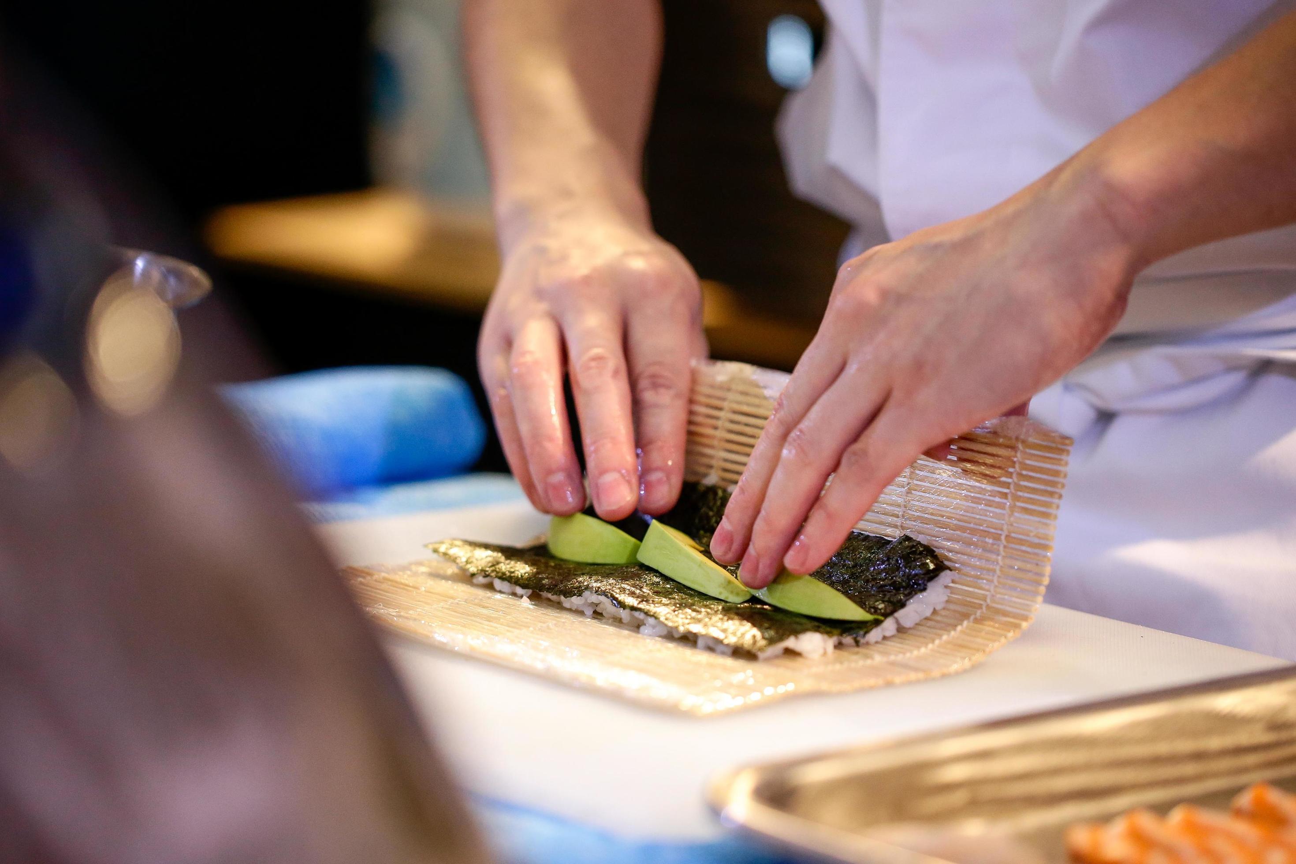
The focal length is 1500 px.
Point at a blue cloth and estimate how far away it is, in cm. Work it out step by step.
Pixel: (362, 424)
Opposite edges: (245, 421), (484, 429)
Span in the image = sqrt((484 - 245)^2 + (429 - 421)^2) = 239 px
Real span ≈ 11.6 cm
Depth = focal length * real span / span in the image = 1500 * 11.6 / 239 = 72.8 cm
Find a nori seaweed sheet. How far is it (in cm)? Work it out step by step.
Pixel: (700, 612)
Opposite edges: (432, 549), (925, 588)
Span in the image = sqrt((925 - 432)^2 + (588 - 549)^2) = 495 px
Real span ≈ 17.8 cm
Depth = focal length * real span / span in the image = 1500 * 17.8 / 495 = 53.9 cm
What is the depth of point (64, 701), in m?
0.27
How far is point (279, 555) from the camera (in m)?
0.28
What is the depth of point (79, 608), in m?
0.27
